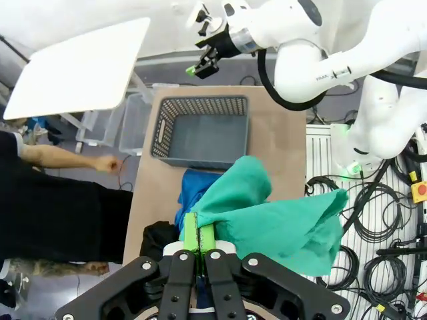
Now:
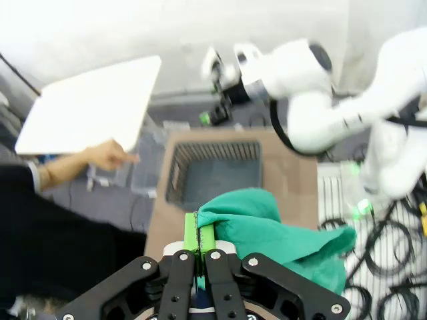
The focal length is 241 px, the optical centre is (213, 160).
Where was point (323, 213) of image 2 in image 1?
[311, 172]
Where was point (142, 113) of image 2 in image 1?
[129, 72]
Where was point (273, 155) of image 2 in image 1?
[261, 111]
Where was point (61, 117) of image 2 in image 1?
[49, 80]
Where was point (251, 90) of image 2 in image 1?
[236, 38]
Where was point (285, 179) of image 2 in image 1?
[272, 134]
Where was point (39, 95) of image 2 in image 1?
[27, 62]
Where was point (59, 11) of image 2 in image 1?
out of view
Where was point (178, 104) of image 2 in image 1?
[167, 65]
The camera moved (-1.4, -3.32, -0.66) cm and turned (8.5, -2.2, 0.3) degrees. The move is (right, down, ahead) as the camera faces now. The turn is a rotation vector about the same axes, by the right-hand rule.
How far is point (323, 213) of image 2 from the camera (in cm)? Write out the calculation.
Match in image 1: (311, 172)
Lens distortion: too large to triangulate
Depth by eye ~ 85.6 cm
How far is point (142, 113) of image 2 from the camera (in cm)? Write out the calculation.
Match in image 1: (129, 72)
Lens distortion: too large to triangulate
Depth by eye ~ 113.4 cm
